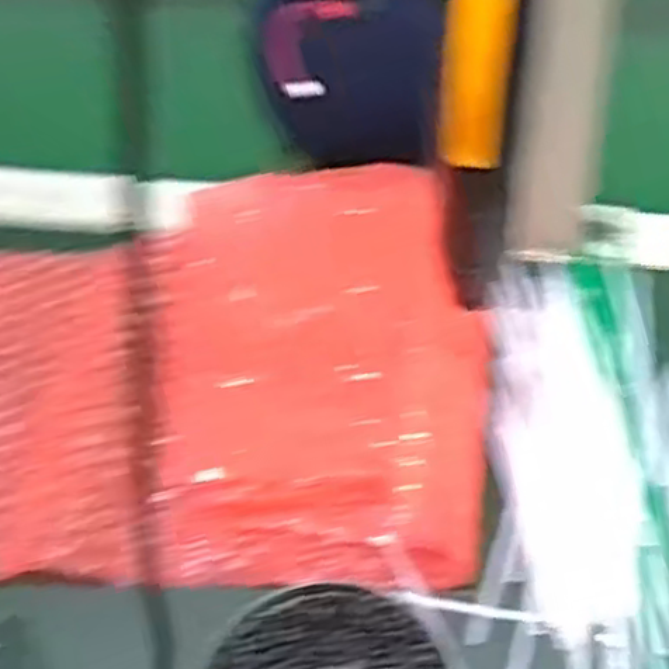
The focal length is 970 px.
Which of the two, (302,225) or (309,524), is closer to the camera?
(309,524)

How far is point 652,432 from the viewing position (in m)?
0.459

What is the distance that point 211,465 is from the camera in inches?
17.98

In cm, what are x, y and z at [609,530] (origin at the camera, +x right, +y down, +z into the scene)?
(12.7, 9.1, 43.1)

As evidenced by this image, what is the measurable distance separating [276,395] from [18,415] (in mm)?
138

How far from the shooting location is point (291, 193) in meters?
0.565

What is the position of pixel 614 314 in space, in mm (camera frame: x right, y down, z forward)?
(150, -12, 510)

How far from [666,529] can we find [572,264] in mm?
169

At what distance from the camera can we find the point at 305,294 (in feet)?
1.683

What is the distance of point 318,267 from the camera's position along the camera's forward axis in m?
0.523

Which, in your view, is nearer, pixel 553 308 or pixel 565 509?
pixel 565 509

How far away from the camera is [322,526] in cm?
44.6

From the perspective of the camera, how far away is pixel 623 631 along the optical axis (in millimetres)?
403

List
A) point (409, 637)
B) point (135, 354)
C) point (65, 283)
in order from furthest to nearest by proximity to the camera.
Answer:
1. point (65, 283)
2. point (135, 354)
3. point (409, 637)

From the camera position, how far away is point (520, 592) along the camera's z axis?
425mm

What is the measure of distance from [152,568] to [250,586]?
51 mm

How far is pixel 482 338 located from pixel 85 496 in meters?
0.209

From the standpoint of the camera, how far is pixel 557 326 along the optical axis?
502 millimetres

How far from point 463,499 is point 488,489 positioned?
0.060 ft

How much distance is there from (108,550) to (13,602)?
51 millimetres

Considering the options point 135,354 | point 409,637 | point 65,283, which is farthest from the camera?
point 65,283

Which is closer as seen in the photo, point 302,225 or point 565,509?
point 565,509

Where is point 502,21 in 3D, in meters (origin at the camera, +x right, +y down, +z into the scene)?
(0.047, -0.086, 0.279)
